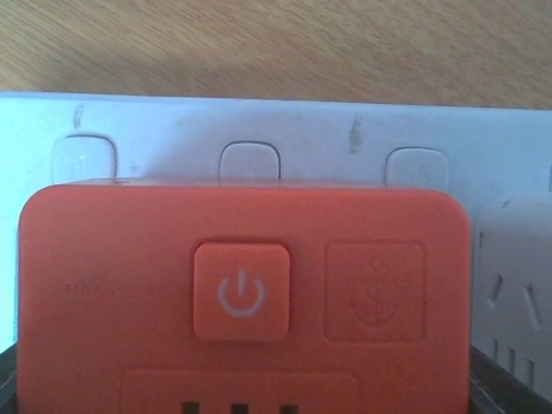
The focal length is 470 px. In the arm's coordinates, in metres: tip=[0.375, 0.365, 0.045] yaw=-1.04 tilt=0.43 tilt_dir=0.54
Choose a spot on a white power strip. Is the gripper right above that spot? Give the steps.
White power strip: at (36, 140)
Going straight down, the gripper lands at: (242, 334)
Offset right in the picture ≈ -0.047 m
Offset up in the picture ≈ 0.040 m
Picture right, in the arm's axes = (cos(yaw), sin(yaw)) = (cos(-1.04), sin(-1.04)) = (0.506, -0.862)
Picture up, in the arm's axes = (-sin(yaw), cos(yaw)) = (0.862, 0.506)
Move = offset right × picture right + offset up × picture up = -0.047 × (0.506, -0.862) + 0.040 × (0.862, 0.506) = (0.011, 0.061) m
Goal = tip + move = (0.375, 0.365) + (0.011, 0.061) = (0.386, 0.426) m
Length of the move = √(0.011² + 0.061²) = 0.062 m
Lined up (within 0.02 m)? 0.062 ≥ 0.02, so no
